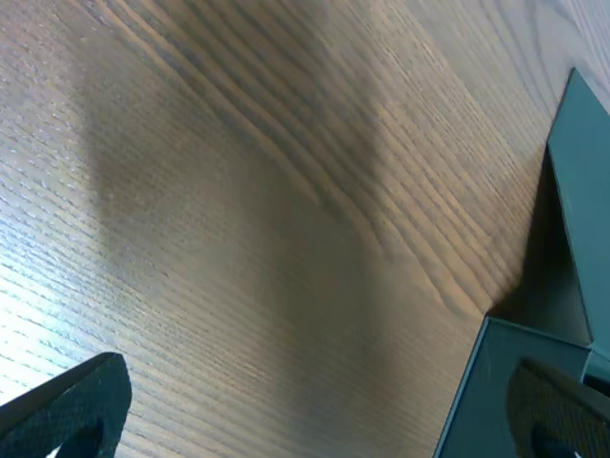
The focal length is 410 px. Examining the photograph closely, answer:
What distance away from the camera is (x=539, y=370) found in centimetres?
8.2

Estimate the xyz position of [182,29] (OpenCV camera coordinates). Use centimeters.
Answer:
(-6.0, -9.7, 20.1)

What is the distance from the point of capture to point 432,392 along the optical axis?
0.31 meters

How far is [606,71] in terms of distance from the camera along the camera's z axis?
15.71 inches

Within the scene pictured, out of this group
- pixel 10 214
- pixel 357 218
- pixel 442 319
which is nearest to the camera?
pixel 10 214

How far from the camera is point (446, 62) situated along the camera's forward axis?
0.29m

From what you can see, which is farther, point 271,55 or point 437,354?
point 437,354

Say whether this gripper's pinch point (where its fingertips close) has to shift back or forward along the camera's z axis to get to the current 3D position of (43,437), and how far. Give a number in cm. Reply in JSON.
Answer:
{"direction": "back", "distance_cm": 2.7}

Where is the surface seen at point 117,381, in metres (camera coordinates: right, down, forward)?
(-0.042, 0.034, 0.093)

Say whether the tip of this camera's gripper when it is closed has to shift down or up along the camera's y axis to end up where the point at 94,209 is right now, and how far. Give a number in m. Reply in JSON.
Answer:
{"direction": "up", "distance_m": 0.043}

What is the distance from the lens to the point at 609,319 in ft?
0.97

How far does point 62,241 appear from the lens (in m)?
0.18

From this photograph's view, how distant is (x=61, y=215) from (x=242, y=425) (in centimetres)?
14.8

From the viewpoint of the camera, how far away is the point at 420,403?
0.31 metres

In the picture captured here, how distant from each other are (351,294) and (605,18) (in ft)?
1.25

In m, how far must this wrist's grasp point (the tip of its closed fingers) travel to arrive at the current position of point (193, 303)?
0.14

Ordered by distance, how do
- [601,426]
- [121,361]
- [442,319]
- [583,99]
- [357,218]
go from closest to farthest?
[601,426]
[121,361]
[357,218]
[442,319]
[583,99]

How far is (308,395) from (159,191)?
0.498 feet

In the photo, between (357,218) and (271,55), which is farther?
(357,218)

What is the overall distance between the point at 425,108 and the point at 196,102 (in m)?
0.16

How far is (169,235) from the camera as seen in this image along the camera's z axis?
0.680ft

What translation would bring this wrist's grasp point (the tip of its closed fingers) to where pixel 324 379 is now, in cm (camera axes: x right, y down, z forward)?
(1.1, 6.2, 16.6)

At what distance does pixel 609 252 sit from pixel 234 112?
34.3 cm

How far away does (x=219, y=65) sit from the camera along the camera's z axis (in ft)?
0.69

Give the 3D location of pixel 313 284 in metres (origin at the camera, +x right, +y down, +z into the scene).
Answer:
(0.005, 0.034, 0.251)

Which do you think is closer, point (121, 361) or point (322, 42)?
point (121, 361)

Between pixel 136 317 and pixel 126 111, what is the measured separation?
0.10m
